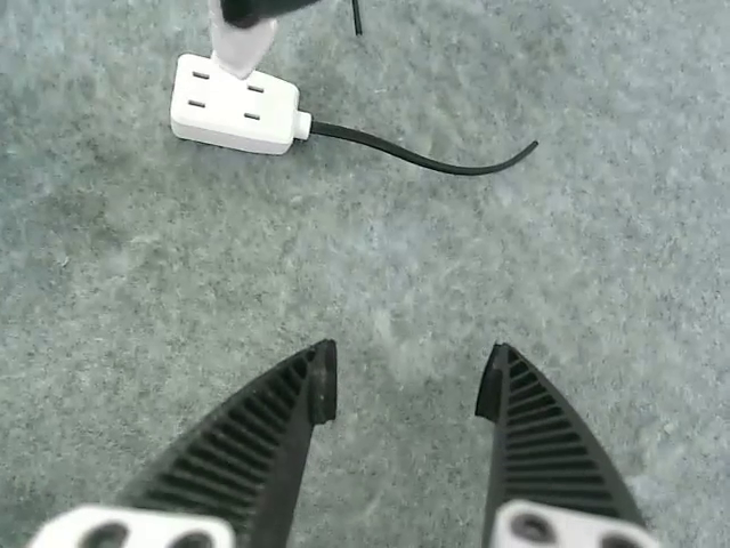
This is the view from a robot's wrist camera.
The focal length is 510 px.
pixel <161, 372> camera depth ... 8.2 in.
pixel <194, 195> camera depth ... 8.7 in.
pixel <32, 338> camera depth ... 7.7 in.
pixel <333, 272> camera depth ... 9.2 in.
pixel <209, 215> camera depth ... 8.7 in.
